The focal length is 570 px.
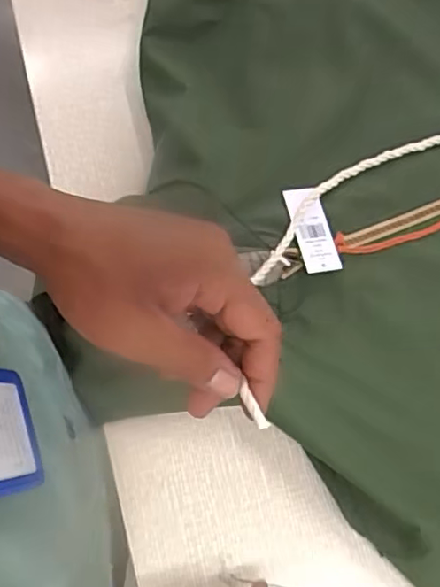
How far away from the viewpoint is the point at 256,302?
0.260m

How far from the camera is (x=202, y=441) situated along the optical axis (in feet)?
1.595

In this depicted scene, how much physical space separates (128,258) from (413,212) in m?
0.365

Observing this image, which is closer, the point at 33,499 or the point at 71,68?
the point at 33,499

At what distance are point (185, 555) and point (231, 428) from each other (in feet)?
0.375

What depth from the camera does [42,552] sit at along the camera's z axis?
30.2 centimetres

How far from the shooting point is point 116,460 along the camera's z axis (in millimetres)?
481

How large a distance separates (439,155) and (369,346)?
199 mm

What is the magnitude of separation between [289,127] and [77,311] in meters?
0.352

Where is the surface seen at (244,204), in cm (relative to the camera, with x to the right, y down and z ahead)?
(2.1, -7.2, 52.0)

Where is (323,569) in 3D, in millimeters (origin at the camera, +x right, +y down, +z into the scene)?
(87, 232, 447)

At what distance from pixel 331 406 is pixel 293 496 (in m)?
0.085

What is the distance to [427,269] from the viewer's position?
51.6cm

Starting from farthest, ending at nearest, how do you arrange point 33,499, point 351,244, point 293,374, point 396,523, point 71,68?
point 71,68
point 351,244
point 293,374
point 396,523
point 33,499

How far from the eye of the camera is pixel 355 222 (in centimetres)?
53.5

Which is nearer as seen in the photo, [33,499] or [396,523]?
[33,499]

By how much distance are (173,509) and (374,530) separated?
16.7 cm

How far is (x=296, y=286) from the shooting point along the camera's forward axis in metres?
0.506

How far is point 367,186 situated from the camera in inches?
21.44

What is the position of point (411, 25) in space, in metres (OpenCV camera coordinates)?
(0.188, -0.255, 0.618)

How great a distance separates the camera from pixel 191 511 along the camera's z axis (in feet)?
1.528

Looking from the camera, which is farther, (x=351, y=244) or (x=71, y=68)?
(x=71, y=68)

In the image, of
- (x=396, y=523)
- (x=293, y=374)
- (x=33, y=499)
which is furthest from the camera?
(x=293, y=374)
